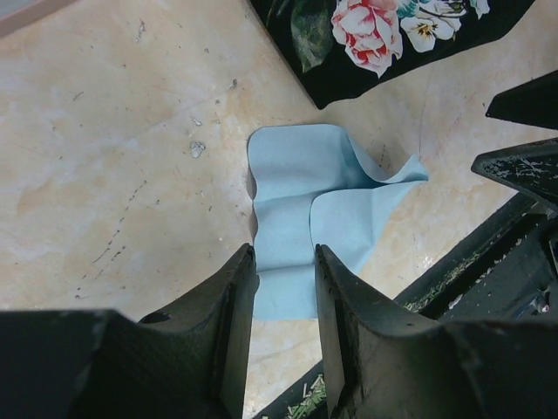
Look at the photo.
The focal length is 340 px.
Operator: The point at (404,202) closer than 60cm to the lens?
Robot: yes
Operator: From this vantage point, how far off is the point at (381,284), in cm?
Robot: 25.3cm
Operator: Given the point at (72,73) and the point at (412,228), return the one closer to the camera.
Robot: the point at (72,73)
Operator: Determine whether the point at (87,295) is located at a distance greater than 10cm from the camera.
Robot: yes
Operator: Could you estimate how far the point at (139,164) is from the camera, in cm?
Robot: 17.7cm
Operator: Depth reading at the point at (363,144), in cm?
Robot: 23.6cm
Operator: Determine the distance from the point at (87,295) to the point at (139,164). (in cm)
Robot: 7.2cm
